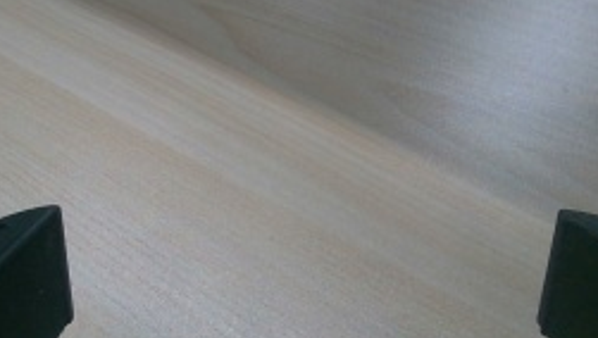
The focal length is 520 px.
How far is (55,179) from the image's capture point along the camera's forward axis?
162 millimetres

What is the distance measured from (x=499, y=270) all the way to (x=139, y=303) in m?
0.096

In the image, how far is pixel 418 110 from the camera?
0.606 ft

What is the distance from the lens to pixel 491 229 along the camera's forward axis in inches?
5.88

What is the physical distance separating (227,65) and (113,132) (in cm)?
5.2

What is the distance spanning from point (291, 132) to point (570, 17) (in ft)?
0.450

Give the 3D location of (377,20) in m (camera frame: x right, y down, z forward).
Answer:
(0.032, -0.062, 0.221)

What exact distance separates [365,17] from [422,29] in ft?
0.078

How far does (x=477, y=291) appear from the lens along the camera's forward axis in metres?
0.135

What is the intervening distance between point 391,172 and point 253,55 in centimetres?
7.8

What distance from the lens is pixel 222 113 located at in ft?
0.593

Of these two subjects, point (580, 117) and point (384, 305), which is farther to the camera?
point (580, 117)

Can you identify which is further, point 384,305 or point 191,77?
point 191,77

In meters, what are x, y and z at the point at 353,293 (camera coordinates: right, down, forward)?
(0.014, 0.032, 0.134)

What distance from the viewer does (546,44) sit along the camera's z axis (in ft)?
0.703

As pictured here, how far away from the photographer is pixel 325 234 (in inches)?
5.75

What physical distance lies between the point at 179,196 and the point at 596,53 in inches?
6.66

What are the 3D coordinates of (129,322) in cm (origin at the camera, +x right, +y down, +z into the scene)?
(-4.5, 4.0, 13.1)

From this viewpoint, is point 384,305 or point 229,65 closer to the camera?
point 384,305

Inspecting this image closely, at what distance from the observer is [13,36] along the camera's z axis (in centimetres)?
21.9

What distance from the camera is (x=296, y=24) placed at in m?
0.221
